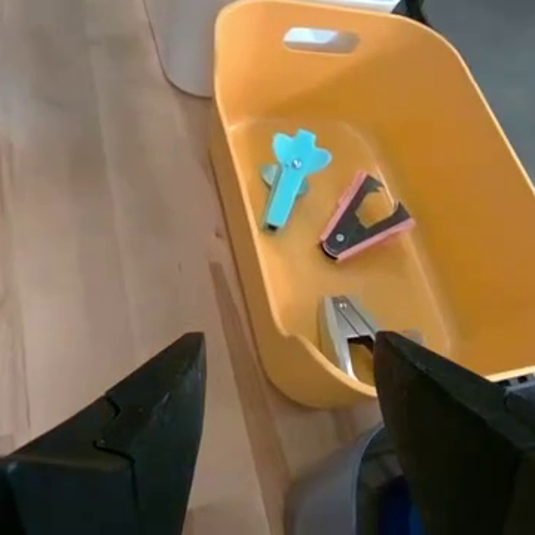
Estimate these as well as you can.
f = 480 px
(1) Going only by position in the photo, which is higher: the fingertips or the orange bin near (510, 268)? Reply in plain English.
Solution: In the photo, the orange bin near (510, 268) appears higher than the fingertips.
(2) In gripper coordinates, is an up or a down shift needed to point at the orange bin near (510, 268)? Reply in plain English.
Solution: Shift down.
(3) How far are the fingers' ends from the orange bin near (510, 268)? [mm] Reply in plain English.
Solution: Approximately 179 mm.
